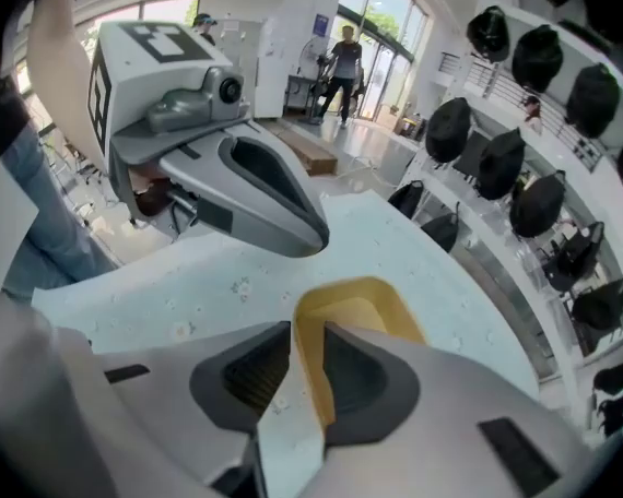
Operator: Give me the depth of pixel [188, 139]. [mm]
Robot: Close to 89 millimeters.
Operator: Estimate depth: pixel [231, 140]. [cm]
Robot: It's about 10.8 centimeters away.
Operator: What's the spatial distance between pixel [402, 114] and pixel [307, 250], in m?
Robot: About 6.540 meters apart.
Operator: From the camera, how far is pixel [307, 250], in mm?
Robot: Maybe 117 millimeters.
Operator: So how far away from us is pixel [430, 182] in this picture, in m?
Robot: It's 0.573 meters away.
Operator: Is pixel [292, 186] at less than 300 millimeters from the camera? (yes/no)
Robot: yes
